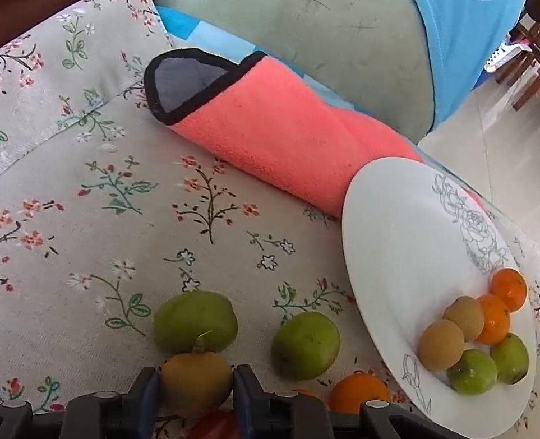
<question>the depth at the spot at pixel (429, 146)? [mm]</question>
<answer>I'd say 1195 millimeters.</answer>
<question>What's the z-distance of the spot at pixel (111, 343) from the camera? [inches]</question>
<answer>Its depth is about 6.4 inches.</answer>
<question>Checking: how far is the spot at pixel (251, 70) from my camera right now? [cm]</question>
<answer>Maybe 26.5 centimeters.</answer>
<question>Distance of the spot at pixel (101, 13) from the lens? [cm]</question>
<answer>Its depth is about 25.5 centimeters.</answer>
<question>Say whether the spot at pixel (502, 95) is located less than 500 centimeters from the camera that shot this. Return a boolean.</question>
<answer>True</answer>
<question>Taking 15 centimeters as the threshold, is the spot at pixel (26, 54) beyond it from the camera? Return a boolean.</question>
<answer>True</answer>
